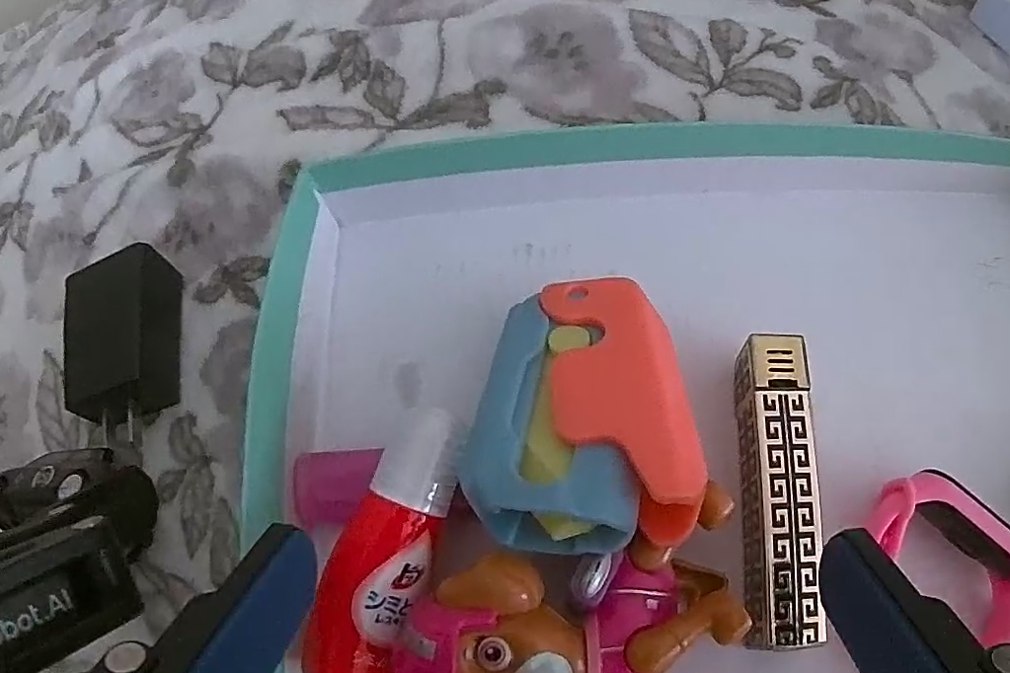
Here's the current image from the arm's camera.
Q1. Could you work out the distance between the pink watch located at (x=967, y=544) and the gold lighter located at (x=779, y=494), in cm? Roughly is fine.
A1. 6 cm

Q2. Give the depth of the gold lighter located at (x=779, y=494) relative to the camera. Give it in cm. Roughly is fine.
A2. 14 cm

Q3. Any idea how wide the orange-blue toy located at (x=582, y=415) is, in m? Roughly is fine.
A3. 0.05 m

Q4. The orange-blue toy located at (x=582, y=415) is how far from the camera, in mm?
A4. 131 mm

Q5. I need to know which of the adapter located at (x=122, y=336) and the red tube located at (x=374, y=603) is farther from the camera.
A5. the adapter

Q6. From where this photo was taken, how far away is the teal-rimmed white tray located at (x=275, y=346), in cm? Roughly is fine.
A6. 15 cm

